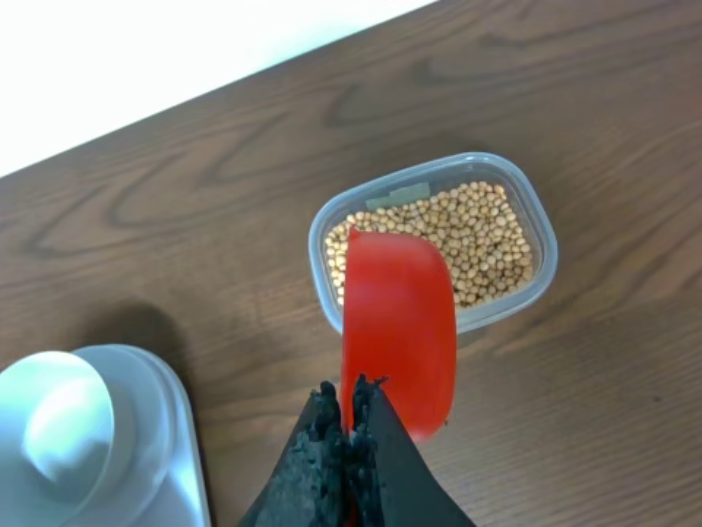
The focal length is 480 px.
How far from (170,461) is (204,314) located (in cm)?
12.1

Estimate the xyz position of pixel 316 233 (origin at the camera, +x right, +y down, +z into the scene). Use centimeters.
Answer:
(-2.5, -2.2, 34.2)

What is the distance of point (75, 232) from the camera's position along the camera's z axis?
464mm

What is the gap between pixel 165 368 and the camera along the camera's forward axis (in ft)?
1.24

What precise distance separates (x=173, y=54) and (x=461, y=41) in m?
0.28

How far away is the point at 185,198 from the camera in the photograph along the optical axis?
456 mm

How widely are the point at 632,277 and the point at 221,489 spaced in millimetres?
354

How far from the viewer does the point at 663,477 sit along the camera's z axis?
0.32 m

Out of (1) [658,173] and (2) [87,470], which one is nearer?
(2) [87,470]

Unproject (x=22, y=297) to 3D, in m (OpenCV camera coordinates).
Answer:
(-0.320, 0.034, 0.448)

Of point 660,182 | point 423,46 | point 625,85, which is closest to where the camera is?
point 660,182

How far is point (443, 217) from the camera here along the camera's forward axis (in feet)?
1.16

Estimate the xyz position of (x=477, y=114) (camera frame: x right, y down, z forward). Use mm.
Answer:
(117, -138, 443)

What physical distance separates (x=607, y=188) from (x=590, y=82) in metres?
0.11

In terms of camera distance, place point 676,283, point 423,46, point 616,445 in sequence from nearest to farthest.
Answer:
point 616,445 → point 676,283 → point 423,46

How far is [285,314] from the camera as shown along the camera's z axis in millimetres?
399

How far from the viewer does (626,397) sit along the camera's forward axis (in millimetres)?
341

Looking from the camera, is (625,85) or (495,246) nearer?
(495,246)

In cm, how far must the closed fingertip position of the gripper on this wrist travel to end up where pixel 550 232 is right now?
26.3

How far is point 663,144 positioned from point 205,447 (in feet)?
1.49

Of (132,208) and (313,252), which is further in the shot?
(132,208)

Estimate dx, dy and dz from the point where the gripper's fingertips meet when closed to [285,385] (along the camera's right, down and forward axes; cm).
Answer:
(-4.9, 6.3, 28.3)

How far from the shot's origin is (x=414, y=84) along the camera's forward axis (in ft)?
1.52

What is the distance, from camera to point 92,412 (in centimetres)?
35.5

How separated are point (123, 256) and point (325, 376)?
0.751 ft

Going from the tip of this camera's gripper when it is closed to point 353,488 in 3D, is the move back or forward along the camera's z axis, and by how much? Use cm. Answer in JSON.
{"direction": "back", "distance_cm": 2.7}

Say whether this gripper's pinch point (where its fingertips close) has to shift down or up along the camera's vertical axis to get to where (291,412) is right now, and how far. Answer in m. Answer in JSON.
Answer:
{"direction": "down", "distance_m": 0.082}
